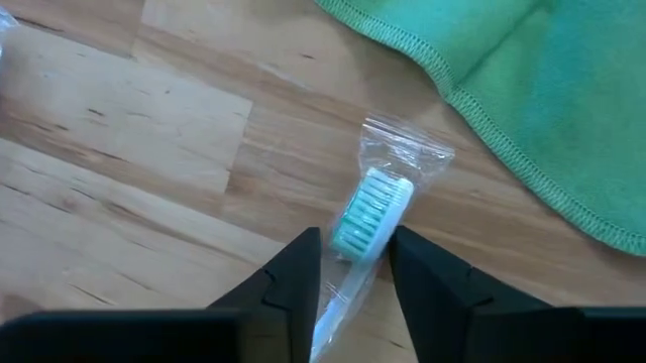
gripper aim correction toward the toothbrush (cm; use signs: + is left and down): -0.5, -1.4
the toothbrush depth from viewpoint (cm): 10.1
